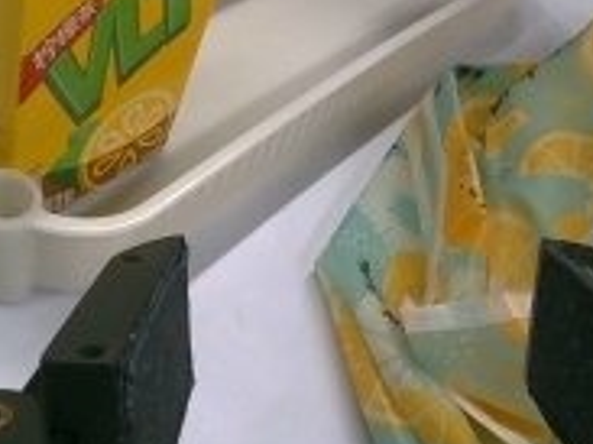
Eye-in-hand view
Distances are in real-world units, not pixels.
Prompt: Measure the straight-line distance from point (290, 442) to point (426, 37).
Response: roughly 15.6 centimetres

Prompt: Measure the straight-line distance from point (461, 371) to point (199, 205).
Response: roughly 8.5 centimetres

Prompt: Measure the straight-line distance from point (439, 128) to point (358, 111).
Response: roughly 4.4 centimetres

